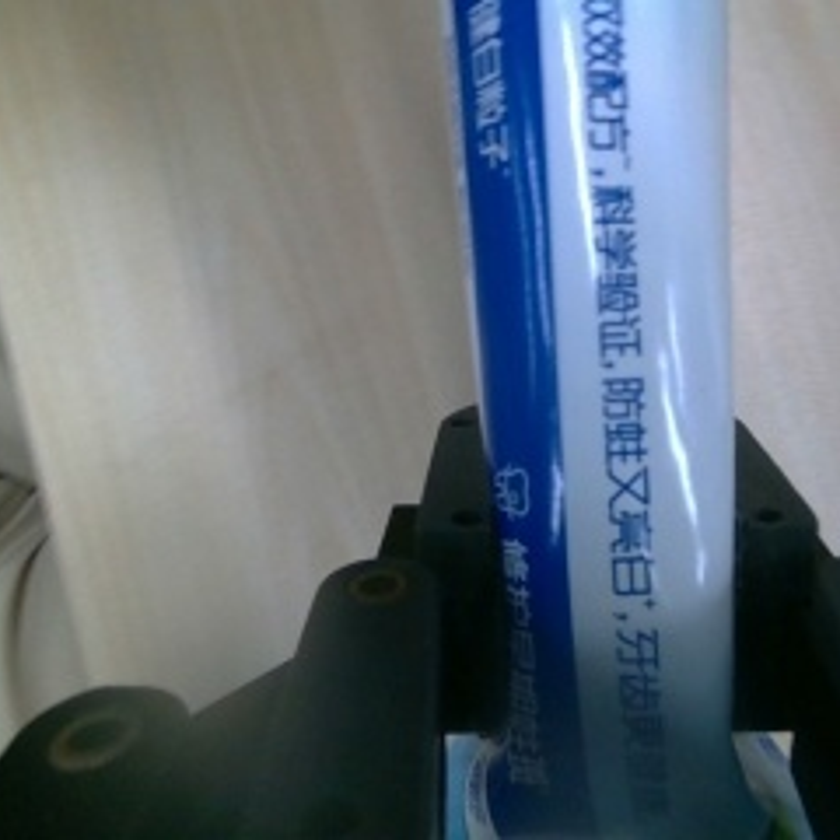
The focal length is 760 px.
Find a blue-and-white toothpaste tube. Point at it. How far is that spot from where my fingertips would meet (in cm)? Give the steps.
Where the fingertips would meet: pixel (580, 463), depth ~ 11.2 cm
Blue-and-white toothpaste tube: pixel (589, 78), depth ~ 6.6 cm
Forward = object depth - fingertip depth = 6.6 - 11.2 = -4.6 cm
Right of the fingertips ~ -0.3 cm
Down from the fingertips ~ -3.6 cm
Total distance = sqrt(forward**2 + right**2 + down**2) = sqrt((-4.6)**2 + (-0.3)**2 + (-3.6)**2) = 5.8 cm
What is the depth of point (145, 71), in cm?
20.3
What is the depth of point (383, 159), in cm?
19.4
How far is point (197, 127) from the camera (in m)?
0.200
